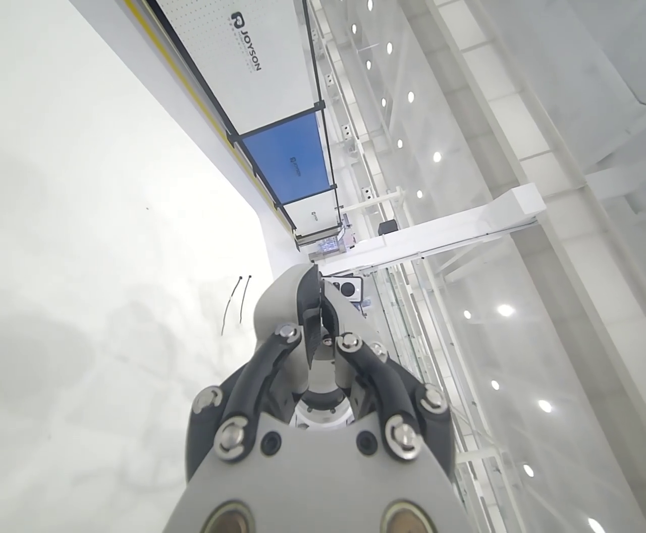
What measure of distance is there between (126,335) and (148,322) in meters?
0.027

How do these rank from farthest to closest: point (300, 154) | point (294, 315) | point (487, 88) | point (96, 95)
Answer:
point (487, 88)
point (300, 154)
point (96, 95)
point (294, 315)

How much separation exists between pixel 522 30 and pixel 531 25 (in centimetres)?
9.6

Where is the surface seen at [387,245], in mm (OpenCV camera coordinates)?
(1088, -374, 3355)

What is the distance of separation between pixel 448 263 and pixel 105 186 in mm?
4680

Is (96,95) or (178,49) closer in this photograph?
(96,95)

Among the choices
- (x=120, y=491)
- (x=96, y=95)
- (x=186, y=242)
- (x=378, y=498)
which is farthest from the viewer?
(x=186, y=242)

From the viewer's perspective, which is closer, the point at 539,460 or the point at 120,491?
the point at 120,491

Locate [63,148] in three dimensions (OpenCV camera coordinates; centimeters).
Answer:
(-22.1, -10.7, 19.8)

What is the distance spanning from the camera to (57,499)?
145 millimetres

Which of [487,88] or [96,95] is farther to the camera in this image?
[487,88]

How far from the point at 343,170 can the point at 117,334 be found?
512.4 centimetres

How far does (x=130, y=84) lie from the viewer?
29.5 cm

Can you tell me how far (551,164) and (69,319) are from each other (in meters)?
4.132

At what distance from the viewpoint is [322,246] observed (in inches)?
154.78

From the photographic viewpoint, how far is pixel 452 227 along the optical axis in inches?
121.18

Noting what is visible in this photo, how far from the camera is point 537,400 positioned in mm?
3112

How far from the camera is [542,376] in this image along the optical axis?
9.805 ft

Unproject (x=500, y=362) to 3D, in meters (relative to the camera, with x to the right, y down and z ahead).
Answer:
(2.986, 1.487, 3.620)

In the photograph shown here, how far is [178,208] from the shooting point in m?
0.337

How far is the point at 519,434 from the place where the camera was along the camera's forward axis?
3473mm

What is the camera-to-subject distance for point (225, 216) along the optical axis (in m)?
0.493

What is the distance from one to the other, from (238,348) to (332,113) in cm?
550.0
